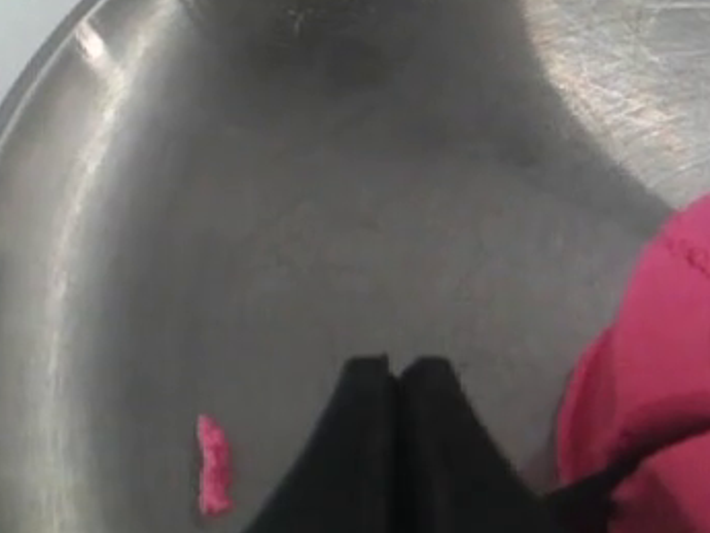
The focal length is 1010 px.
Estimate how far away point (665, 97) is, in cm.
19.6
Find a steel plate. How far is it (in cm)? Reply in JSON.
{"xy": [392, 108], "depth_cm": 19.2}
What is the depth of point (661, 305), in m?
0.13
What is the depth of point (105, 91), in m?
0.18
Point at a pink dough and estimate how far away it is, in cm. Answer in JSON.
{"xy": [217, 457], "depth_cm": 14.7}
